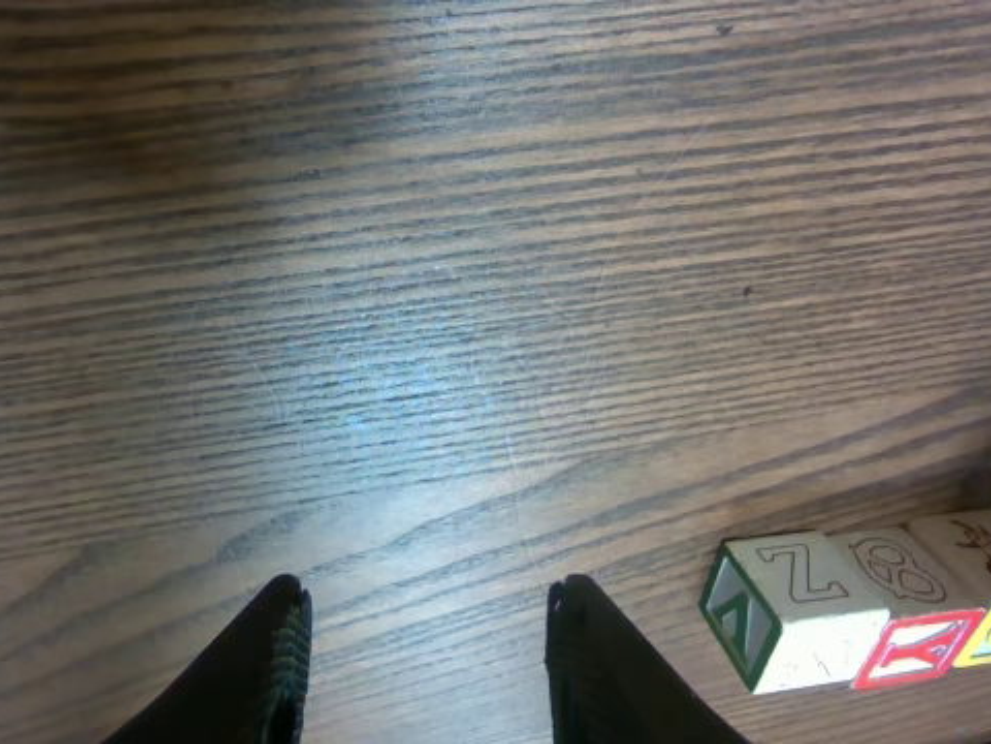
Q: If the cream-faced block near (x=793, y=612) slid steadily rightward across the picture while the small wooden block near (x=967, y=538) stayed put, would their side-to-side gap shrink at first?
A: Yes.
Q: To push the small wooden block near (x=967, y=538) toward the gripper, which side of it should your hand go on, right or left, as seen from the camera?
A: Right.
